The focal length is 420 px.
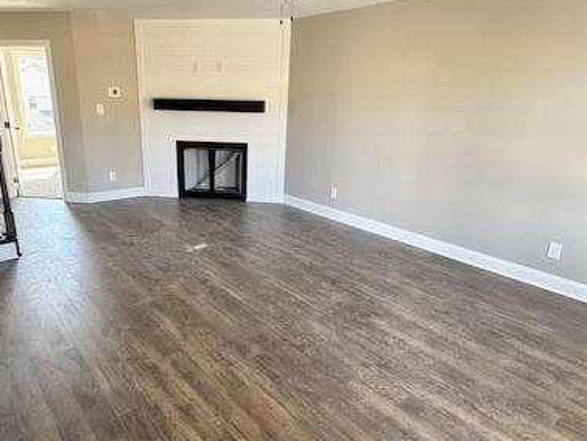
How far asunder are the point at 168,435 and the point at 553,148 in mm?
3627

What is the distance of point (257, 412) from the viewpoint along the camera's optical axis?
218 cm

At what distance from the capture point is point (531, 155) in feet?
12.6

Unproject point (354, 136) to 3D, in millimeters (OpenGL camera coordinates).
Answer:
(690, 1000, -5159)

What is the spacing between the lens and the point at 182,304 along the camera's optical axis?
3192mm

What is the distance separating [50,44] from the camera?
16.8 ft

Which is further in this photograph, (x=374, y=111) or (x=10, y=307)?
(x=374, y=111)

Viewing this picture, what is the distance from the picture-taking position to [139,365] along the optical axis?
2.45m

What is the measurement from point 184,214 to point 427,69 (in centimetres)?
330

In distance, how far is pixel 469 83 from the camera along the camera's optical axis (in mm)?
4122

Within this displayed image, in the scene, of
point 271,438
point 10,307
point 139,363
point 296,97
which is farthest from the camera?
point 296,97

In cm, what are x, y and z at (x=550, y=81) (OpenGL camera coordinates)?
(204, 111, -366)

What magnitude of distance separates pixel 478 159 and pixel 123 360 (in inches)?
140

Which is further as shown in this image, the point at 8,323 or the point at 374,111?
the point at 374,111

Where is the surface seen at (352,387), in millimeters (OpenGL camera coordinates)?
(325, -966, -2441)

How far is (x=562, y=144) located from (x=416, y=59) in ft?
5.20

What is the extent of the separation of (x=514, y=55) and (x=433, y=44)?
30.2 inches

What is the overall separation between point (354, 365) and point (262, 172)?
395 centimetres

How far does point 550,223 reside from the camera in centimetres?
381

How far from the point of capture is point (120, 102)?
572 cm

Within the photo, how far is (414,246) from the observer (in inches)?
186

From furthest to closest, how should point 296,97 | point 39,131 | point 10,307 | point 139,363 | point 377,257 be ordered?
1. point 39,131
2. point 296,97
3. point 377,257
4. point 10,307
5. point 139,363

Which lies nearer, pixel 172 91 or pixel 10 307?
pixel 10 307
